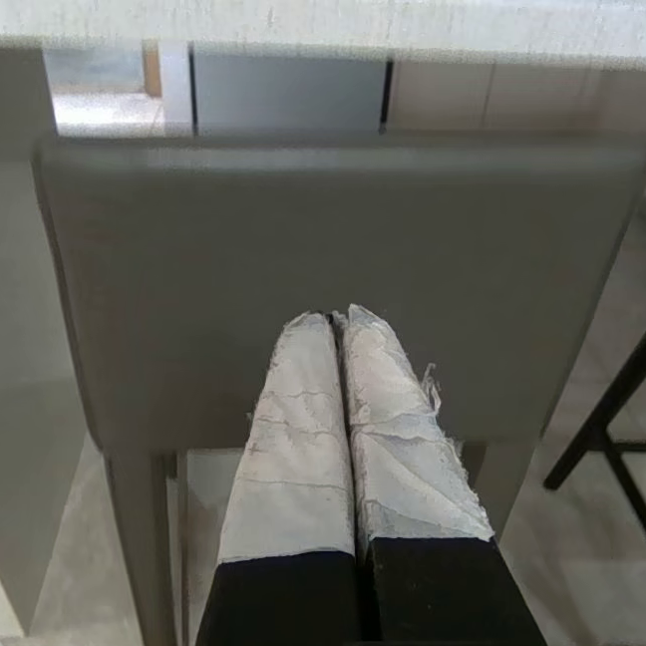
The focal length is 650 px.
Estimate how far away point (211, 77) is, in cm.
200.6
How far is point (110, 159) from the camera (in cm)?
34.3
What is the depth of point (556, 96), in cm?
215.2
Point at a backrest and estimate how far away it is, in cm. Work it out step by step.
Location: (455, 230)
Edges: (62, 295), (600, 290)
Apparent size = √((600 - 62)² + (295 - 290)²) = 538 px
Physical size ≈ 34.9 cm
Distance from the camera = focal length × physical size / apparent size = 650 × 34.9 / 538 = 42.2 cm
